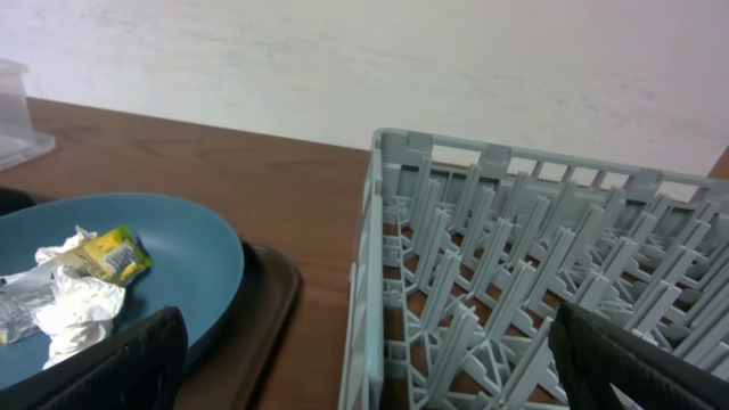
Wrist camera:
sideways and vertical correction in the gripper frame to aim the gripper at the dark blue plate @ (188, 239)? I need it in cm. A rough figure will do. Left: 16 centimetres, then down: 10 centimetres.
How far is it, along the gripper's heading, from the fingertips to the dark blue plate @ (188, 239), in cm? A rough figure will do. ~21 centimetres.
